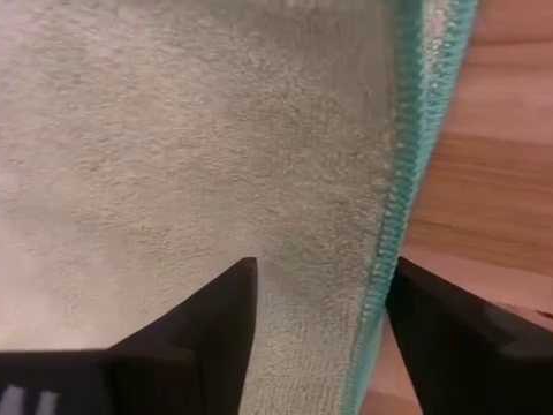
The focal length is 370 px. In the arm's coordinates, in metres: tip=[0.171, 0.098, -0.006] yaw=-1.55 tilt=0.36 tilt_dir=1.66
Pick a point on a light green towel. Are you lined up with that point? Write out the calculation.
Light green towel: pixel (161, 137)
Where the gripper would land: (326, 271)
Error right in the picture ≈ -0.051 m
Error up in the picture ≈ 0.035 m
Picture right, in the arm's axes = (cos(yaw), sin(yaw)) = (cos(-1.55), sin(-1.55)) = (0.021, -1.000)
Picture up, in the arm's axes = (-sin(yaw), cos(yaw)) = (1.000, 0.021)
Move = error right × picture right + error up × picture up = -0.051 × (0.021, -1.000) + 0.035 × (1.000, 0.021) = (0.034, 0.052) m
Goal = tip + move = (0.171, 0.098) + (0.034, 0.052) = (0.205, 0.150) m
Length of the move = √(0.034² + 0.052²) = 0.062 m
Lined up (within 0.02 m)? 0.062 ≥ 0.02, so no
